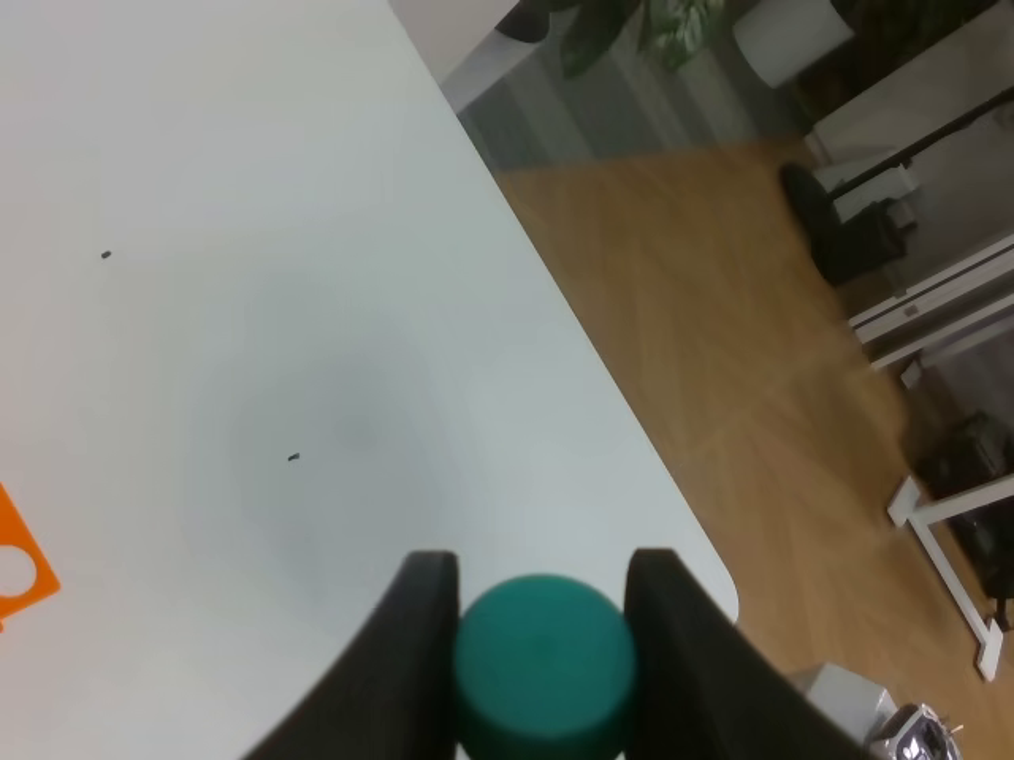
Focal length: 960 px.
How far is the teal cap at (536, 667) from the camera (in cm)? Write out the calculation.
Real size ≈ 2.0 cm
Edges: (453, 667), (636, 667)
Apparent size = 636 − 453 = 183 px
Distance = focal length × real size ÷ apparent size = 960 × 2.0 ÷ 183 = 10.5 cm
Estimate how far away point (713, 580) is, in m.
0.748
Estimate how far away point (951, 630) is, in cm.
326.7
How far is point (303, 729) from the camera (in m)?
0.082
